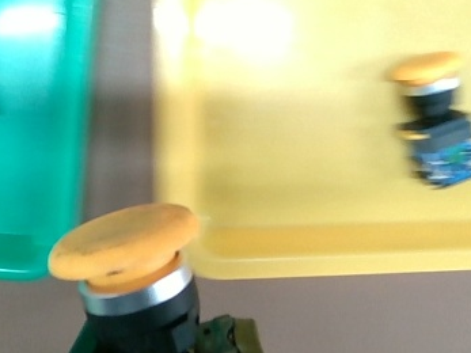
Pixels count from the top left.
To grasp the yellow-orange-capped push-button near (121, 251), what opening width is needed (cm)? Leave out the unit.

4.1

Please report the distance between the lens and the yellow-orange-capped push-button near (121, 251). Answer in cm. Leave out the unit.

13.3

